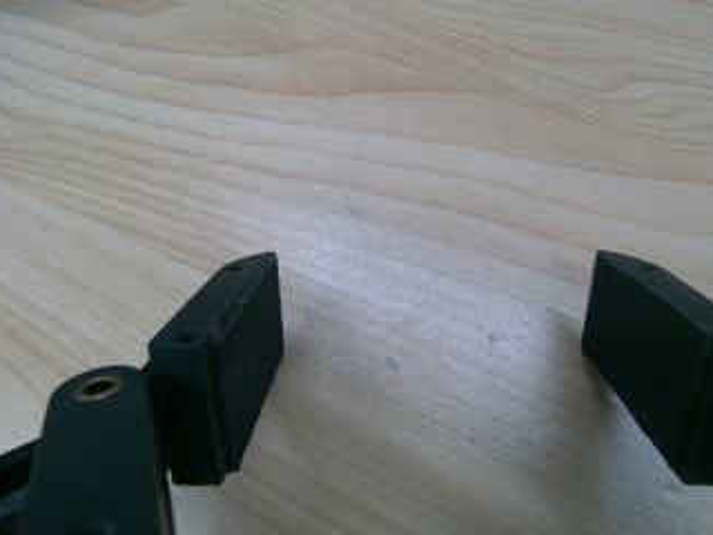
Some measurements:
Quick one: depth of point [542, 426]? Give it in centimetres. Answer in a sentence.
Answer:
Point [542, 426] has a depth from the camera of 9 cm.
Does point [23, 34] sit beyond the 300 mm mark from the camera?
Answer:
No.
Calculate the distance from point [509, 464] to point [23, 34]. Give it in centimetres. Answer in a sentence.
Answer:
Taking depth into account, point [509, 464] and point [23, 34] are 20 cm apart.
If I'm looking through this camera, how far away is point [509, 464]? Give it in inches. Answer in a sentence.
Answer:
The estimated depth of point [509, 464] from the camera is 4 in.
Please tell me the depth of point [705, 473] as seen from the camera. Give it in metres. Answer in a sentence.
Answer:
From the lens, point [705, 473] is about 0.06 m away.
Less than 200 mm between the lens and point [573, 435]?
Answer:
Yes.
